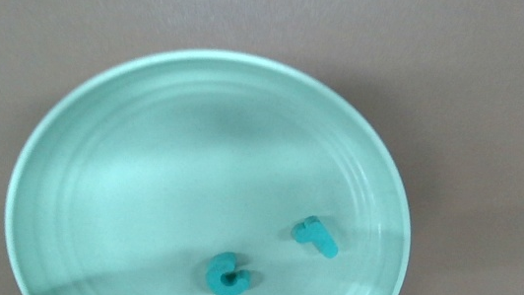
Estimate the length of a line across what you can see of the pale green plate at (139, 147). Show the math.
True size: about 19.0 cm
Edge pixels: (5, 211), (408, 208)
Size in the image = sqrt((408 - 5)^2 + (211 - 208)^2) = 403 px
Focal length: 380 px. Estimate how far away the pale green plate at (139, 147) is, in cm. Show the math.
Depth = focal length * true size / size in the image = 380 * 19.0 / 403 = 17.9 cm
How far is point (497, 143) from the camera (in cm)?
20.1
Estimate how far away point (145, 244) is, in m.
0.210
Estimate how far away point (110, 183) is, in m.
0.196
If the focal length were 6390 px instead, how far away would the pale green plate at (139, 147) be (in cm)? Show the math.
Depth = focal length * true size / size in the image = 6390 * 19.0 / 403 = 301.3 cm
